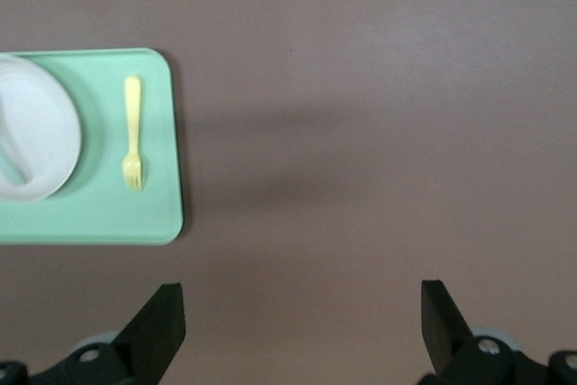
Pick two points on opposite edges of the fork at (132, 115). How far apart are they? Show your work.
Actual span ≈ 15.7 cm
Edge pixels: (132, 74), (132, 189)
Span in the image = 189 - 74 = 115 px
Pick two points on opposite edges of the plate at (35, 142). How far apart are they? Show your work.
Actual span ≈ 18.7 cm
Edge pixels: (37, 65), (37, 200)
Span in the image = 200 - 65 = 135 px
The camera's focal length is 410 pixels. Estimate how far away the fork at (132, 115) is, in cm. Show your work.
Distance from the camera = focal length · actual span / span in the image = 410 · 15.7 / 115 = 56.0 cm
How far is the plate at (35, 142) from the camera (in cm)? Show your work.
Distance from the camera = focal length · actual span / span in the image = 410 · 18.7 / 135 = 56.8 cm
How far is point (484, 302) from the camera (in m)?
0.55
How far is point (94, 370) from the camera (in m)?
0.10
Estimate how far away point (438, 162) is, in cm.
52.3
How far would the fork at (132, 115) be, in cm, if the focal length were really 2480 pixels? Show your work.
Distance from the camera = focal length · actual span / span in the image = 2480 · 15.7 / 115 = 338.6 cm
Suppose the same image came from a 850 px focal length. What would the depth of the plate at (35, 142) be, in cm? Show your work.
Distance from the camera = focal length · actual span / span in the image = 850 · 18.7 / 135 = 117.7 cm
